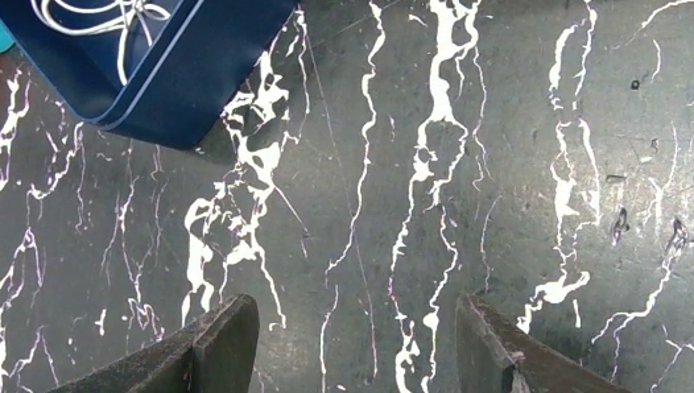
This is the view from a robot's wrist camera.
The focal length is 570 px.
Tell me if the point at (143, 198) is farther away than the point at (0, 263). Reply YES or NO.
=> NO
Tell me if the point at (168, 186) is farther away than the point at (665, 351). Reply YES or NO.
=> YES
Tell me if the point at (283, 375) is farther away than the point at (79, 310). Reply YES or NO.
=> NO
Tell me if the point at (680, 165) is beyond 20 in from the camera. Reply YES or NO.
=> NO
